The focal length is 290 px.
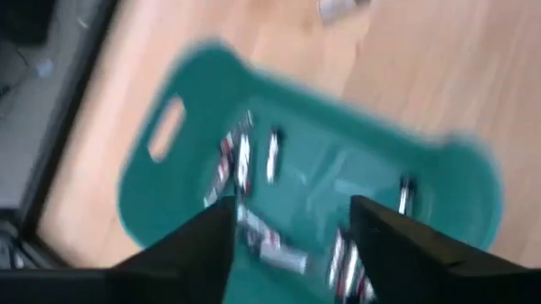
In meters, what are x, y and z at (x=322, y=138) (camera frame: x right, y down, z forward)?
(0.041, -0.010, 0.232)

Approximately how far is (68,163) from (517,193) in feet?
1.421

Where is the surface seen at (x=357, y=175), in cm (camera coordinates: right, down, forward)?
(6.5, 1.8, 21.8)

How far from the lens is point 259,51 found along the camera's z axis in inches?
10.55

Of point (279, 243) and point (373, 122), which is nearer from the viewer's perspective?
point (373, 122)

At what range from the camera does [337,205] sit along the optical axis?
22.0 centimetres

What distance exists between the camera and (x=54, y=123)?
1.133ft

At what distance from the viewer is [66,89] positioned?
0.345 metres

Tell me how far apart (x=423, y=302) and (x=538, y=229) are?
0.171 meters

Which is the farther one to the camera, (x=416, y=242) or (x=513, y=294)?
(x=416, y=242)

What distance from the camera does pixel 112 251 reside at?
0.301 metres

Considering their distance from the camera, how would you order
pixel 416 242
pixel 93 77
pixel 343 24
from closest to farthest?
pixel 416 242 < pixel 343 24 < pixel 93 77

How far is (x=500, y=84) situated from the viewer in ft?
0.633

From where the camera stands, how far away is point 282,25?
26.2 centimetres

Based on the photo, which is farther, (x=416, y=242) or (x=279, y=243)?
(x=279, y=243)

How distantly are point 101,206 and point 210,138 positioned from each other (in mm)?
164

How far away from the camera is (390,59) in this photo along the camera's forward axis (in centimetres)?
22.2

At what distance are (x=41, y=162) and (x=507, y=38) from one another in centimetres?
46.5

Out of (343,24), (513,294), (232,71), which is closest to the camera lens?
(513,294)

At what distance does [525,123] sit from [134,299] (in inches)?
9.21

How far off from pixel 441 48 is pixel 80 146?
38.0cm

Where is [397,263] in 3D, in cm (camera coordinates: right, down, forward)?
(3.1, 2.7, 7.1)

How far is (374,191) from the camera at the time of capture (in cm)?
21.2
